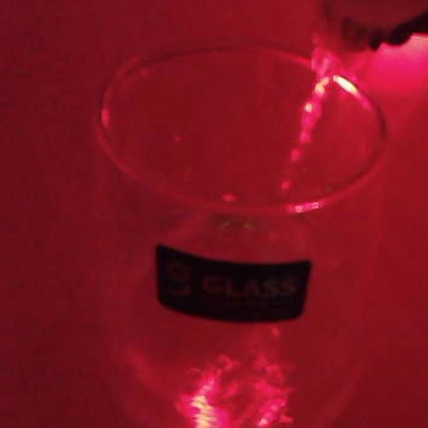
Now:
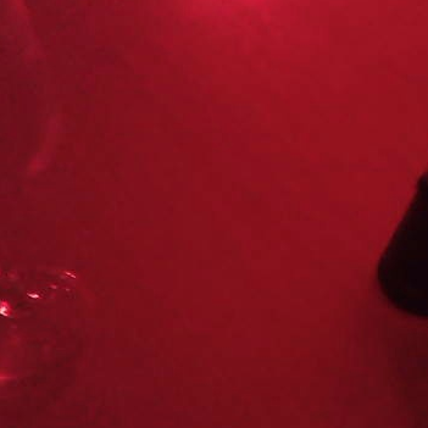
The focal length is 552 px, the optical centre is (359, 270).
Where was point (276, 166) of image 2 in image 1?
out of view
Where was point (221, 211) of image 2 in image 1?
out of view
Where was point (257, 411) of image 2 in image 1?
out of view
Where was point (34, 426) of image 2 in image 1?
out of view
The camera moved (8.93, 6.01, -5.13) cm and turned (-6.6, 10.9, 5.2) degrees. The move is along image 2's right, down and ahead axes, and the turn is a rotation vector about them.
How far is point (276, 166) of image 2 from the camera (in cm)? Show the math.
Same point in image 1: out of view, so can't triangulate
Depth by eye ≈ 45.4 cm
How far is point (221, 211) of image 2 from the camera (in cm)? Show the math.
Same point in image 1: out of view, so can't triangulate
Depth by eye ≈ 41.1 cm
